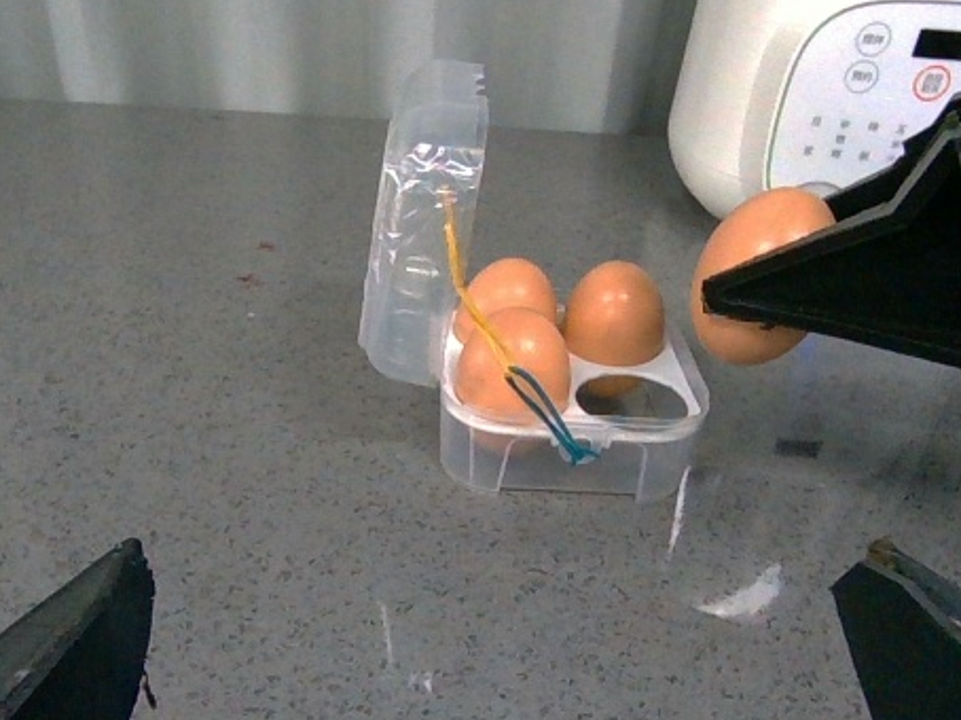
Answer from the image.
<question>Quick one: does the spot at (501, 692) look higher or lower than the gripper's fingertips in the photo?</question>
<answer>Lower</answer>
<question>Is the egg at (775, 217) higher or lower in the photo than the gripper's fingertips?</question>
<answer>Higher</answer>
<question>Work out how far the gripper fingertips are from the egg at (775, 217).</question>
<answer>Roughly 20.3 cm</answer>
